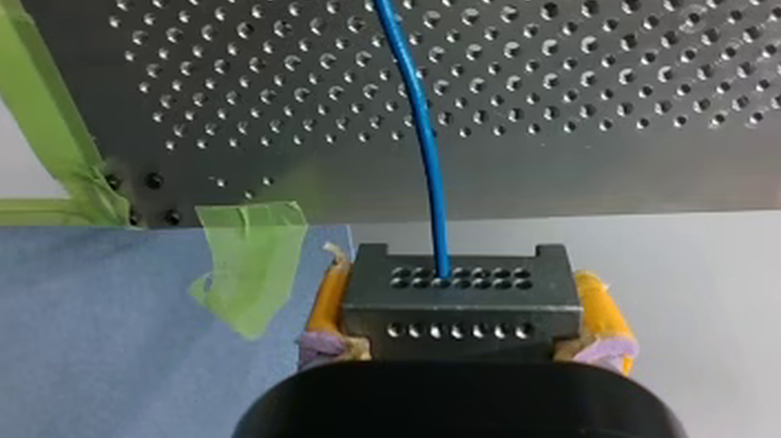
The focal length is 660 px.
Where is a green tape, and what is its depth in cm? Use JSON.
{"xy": [253, 233], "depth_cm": 45.2}
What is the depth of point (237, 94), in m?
0.388
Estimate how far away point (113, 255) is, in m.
0.531
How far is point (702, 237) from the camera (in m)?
0.459
